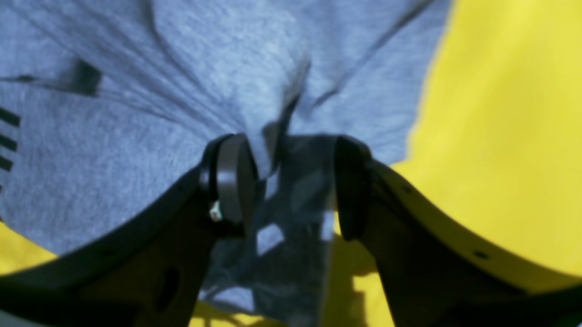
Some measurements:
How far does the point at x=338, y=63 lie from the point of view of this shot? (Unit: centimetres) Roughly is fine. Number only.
12
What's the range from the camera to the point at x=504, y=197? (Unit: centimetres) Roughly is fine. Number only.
17
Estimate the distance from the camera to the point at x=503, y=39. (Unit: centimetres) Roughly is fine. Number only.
14
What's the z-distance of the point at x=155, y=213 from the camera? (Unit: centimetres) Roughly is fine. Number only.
7
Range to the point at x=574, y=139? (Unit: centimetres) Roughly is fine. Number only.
17
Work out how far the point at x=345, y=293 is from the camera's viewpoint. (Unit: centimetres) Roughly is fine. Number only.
16
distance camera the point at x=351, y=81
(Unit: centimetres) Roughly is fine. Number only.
12
